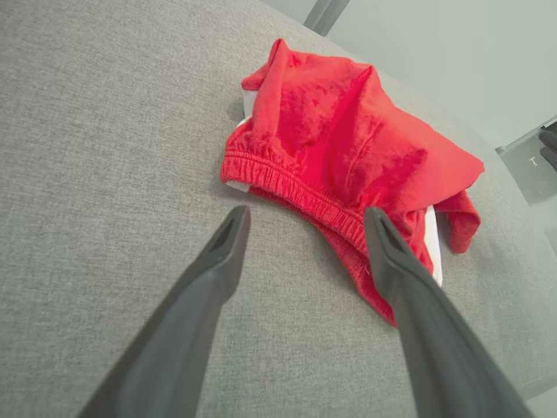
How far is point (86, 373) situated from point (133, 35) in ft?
0.719

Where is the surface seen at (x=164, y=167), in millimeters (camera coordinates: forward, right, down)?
(177, -69, -26)

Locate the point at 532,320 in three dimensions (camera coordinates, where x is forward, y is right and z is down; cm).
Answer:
(32.1, 31.3, 13.8)

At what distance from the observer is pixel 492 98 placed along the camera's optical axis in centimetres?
89.0

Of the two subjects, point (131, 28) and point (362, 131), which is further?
point (131, 28)

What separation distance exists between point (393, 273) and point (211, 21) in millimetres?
290

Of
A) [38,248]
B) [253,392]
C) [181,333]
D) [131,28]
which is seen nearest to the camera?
[181,333]

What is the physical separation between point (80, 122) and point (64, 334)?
112mm

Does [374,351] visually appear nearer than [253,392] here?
No

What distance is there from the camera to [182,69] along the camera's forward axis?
8.51 inches

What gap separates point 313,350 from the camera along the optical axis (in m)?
0.180

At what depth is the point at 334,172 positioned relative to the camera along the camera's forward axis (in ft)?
0.616

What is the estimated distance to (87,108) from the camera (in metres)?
0.169

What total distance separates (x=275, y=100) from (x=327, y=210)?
0.079 meters

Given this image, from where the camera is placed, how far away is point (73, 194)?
0.149 metres

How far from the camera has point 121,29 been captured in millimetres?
207

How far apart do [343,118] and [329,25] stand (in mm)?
643

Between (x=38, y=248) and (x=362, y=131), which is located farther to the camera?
(x=362, y=131)

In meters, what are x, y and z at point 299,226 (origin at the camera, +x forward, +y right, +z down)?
(0.206, 0.016, 0.013)

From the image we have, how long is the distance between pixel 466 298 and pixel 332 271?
167mm

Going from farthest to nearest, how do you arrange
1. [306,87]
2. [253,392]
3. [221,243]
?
1. [306,87]
2. [253,392]
3. [221,243]

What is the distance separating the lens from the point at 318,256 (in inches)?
8.04

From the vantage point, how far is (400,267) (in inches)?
2.98
